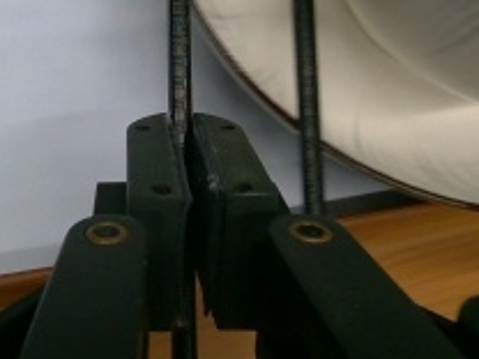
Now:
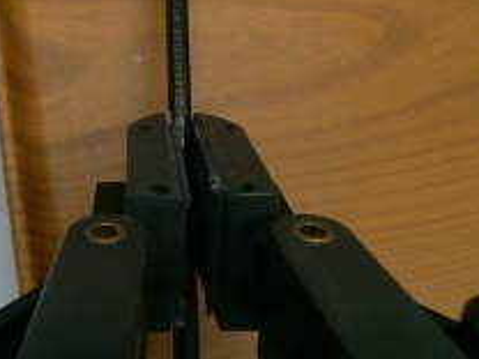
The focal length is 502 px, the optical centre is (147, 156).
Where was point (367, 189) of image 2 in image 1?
out of view
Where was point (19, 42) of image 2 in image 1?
out of view
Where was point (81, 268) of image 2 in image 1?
on the gripper
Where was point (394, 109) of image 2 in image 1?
out of view
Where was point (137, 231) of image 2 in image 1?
on the gripper
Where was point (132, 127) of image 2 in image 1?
on the gripper
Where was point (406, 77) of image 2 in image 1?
out of view
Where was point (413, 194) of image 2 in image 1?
out of view
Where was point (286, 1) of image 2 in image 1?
out of view
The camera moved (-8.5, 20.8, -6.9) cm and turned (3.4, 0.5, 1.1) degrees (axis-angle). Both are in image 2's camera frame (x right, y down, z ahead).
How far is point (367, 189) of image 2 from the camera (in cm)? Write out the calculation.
In image 1: out of view, so can't triangulate
Depth ~ 12.4 cm
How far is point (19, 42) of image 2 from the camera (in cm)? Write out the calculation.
In image 1: out of view, so can't triangulate
Depth ~ 11.9 cm
